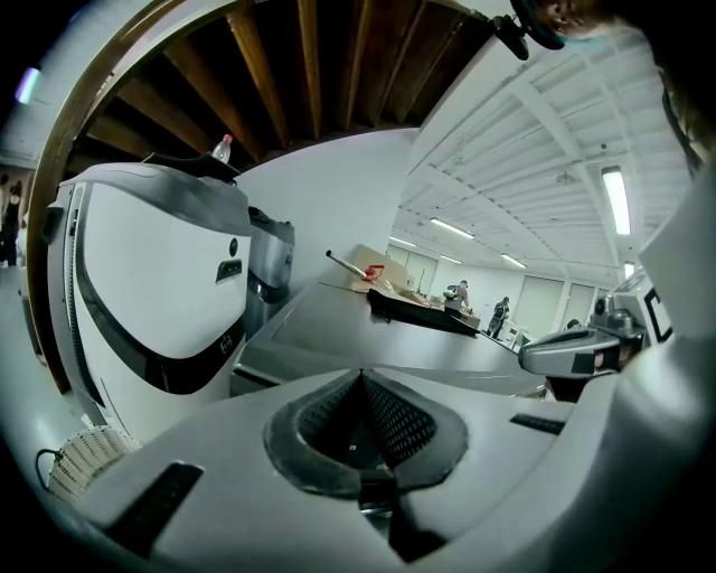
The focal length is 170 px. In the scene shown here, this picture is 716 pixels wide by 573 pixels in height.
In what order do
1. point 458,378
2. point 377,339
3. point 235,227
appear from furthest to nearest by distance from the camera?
point 235,227, point 377,339, point 458,378

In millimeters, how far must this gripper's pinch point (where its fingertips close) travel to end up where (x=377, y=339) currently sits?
158

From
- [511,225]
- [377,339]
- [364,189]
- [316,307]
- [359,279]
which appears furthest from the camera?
[511,225]

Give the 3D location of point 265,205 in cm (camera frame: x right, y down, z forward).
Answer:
(-81.6, -70.8, 127.5)

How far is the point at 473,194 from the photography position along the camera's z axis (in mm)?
2229

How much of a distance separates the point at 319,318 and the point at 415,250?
14.831 feet

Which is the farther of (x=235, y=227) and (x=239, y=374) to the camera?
(x=235, y=227)

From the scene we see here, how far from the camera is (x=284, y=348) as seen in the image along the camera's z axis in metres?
0.17

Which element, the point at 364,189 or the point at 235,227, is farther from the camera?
the point at 364,189

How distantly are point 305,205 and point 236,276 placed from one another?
3.668 ft

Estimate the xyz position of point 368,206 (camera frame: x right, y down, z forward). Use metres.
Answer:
(0.083, -0.742, 1.471)

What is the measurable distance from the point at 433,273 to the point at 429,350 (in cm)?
490.6

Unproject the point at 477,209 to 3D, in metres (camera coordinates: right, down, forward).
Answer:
(2.159, -1.414, 2.580)

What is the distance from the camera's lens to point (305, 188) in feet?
4.29

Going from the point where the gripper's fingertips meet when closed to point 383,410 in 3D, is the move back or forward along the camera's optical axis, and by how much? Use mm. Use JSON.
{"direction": "back", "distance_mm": 37}

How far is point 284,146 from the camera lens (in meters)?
1.10

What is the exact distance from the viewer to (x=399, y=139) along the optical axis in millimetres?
1332

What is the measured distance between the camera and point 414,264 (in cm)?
449.4

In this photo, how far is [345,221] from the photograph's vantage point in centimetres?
145.6

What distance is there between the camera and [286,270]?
109.5 centimetres

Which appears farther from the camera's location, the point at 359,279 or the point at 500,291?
the point at 500,291

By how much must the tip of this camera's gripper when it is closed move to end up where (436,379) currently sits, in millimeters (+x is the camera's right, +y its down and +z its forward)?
(84, 59, 67)

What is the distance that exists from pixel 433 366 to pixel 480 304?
224.87 inches

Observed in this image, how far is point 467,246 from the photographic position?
13.959ft

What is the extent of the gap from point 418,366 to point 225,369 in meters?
0.57

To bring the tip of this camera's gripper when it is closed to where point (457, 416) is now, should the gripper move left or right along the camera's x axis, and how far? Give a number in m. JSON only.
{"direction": "right", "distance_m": 0.026}

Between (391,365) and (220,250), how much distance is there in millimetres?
452
